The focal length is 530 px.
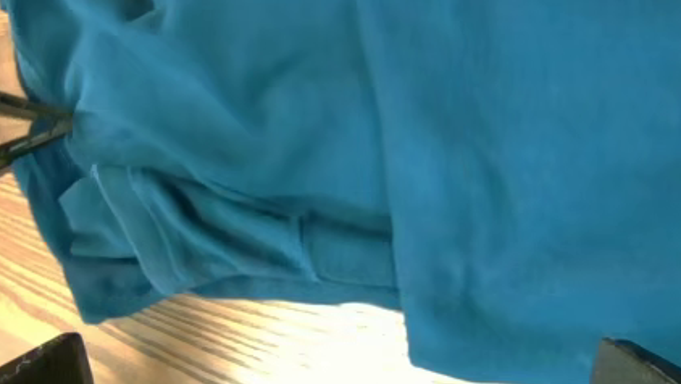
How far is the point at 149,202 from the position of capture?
1.005 feet

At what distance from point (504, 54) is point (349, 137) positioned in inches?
3.28

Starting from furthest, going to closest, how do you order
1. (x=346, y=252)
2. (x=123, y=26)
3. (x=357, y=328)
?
(x=123, y=26) → (x=357, y=328) → (x=346, y=252)

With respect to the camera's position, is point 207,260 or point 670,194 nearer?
point 670,194

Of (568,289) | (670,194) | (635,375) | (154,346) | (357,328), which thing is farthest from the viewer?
(154,346)

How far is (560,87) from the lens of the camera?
0.190 metres

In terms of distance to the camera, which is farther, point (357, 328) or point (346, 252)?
point (357, 328)

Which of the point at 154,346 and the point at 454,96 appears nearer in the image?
the point at 454,96

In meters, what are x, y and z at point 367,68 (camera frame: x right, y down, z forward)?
(0.012, -0.057, 0.238)

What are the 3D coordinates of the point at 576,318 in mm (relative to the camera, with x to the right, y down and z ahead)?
(91, 49, 201)

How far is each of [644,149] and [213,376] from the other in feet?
0.919

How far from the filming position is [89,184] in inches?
13.61

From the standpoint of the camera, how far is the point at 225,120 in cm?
27.7

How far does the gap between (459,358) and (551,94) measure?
0.116 m

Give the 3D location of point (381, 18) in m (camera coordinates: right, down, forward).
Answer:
(0.018, -0.074, 0.220)

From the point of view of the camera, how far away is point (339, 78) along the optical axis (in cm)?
24.9

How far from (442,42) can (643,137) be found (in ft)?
0.270

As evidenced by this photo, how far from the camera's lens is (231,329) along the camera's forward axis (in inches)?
12.87

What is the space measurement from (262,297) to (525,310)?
0.490 feet

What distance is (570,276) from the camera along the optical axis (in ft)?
0.654

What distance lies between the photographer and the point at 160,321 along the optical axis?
0.364 metres

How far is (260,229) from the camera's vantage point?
27.3cm

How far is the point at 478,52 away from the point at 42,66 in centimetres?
29.8
